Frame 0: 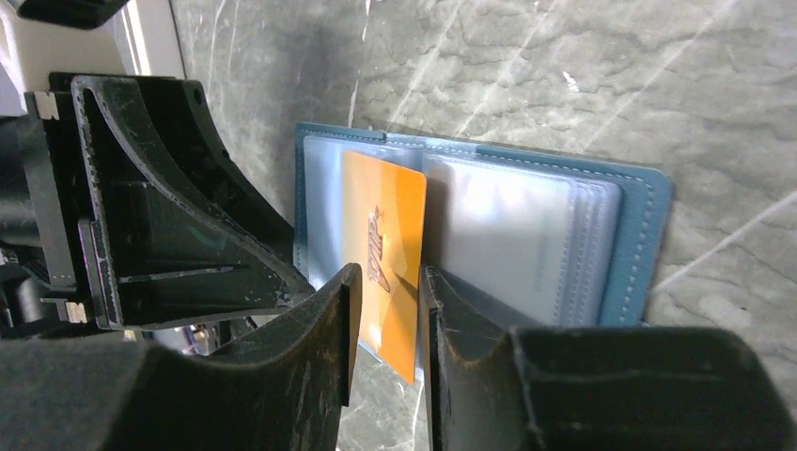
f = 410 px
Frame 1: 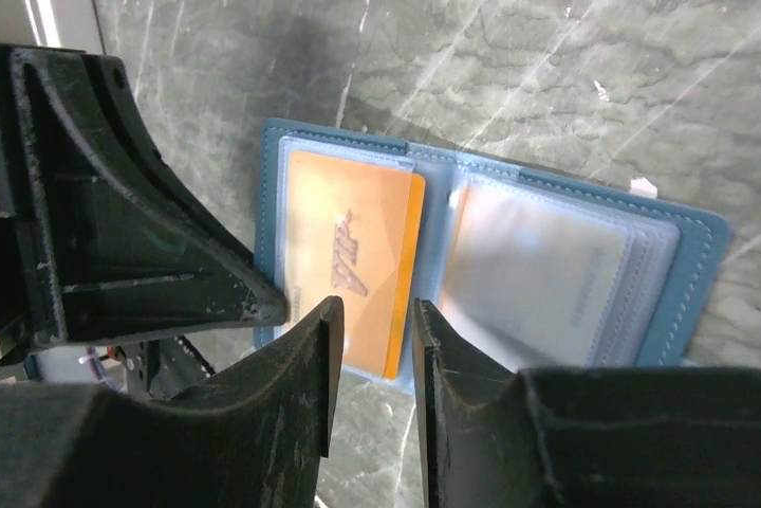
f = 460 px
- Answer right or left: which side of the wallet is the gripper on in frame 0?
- Left.
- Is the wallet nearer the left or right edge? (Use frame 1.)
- Right.
